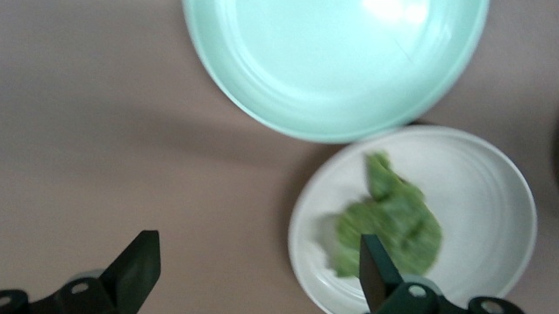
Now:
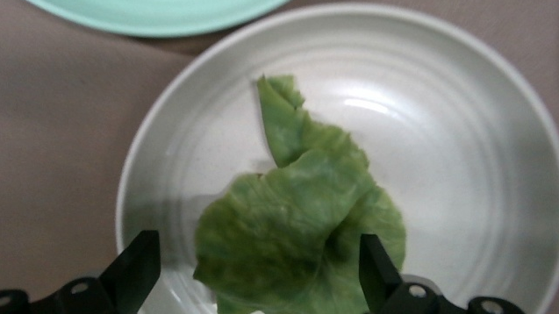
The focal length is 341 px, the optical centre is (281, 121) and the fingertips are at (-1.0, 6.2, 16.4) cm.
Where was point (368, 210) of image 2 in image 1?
[424, 225]
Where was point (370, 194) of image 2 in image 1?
[426, 217]
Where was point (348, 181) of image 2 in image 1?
[415, 212]
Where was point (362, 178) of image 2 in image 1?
[422, 209]
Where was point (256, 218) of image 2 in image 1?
[362, 227]
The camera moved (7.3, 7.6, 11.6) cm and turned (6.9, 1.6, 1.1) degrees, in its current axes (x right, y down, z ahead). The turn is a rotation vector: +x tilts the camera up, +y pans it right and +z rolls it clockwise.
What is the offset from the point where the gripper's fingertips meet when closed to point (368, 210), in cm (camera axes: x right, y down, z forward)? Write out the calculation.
Same point in image 1: (424, 225)
Lens distortion: small
With the camera's turn undone = (424, 225) rotated by (-6.9, -1.6, -1.1) degrees = (421, 267)
Shift in y = 267 − 210 = 57 px
Pixels from centre = 267 − 121 = 146 px
Depth = (focal length × move down − pixels from centre × move ahead) / shift = (341 × 7.6 − 146 × 11.6) / 57 = (2591.6 − 1693.6) / 57 = 898 / 57 = 15.8 cm
Right of the camera = (x − centre x) × depth / focal length = (368 − 281) × 15.8 / 341 = 4.0 cm
Down from the camera = (y − centre y) × depth / focal length = (210 − 121) × 15.8 / 341 = 4.1 cm
Offset = (right, down, depth) − fingertips = (4.0, 4.1, 15.8) − (-1.0, 6.2, 16.4) = (5.0, -2.1, -0.6) cm
Is that point where the fingertips would close? no
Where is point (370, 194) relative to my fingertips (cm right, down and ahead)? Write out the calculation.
Same point in image 1: (426, 217)
Lens distortion: small
With the camera's turn undone = (426, 217) rotated by (-6.9, -1.6, -1.1) degrees = (423, 259)
Shift in y = 259 − 194 = 65 px
Pixels from centre = 259 − 121 = 138 px
Depth = (focal length × move down − pixels from centre × move ahead) / shift = (341 × 7.6 − 138 × 11.6) / 65 = (2591.6 − 1600.8) / 65 = 990.8 / 65 = 15.2 cm
Right of the camera = (x − centre x) × depth / focal length = (370 − 281) × 15.2 / 341 = 4.0 cm
Down from the camera = (y − centre y) × depth / focal length = (194 − 121) × 15.2 / 341 = 3.3 cm
Offset = (right, down, depth) − fingertips = (4.0, 3.3, 15.2) − (-1.0, 6.2, 16.4) = (5.0, -2.9, -1.2) cm
Is that point where the fingertips would close? no
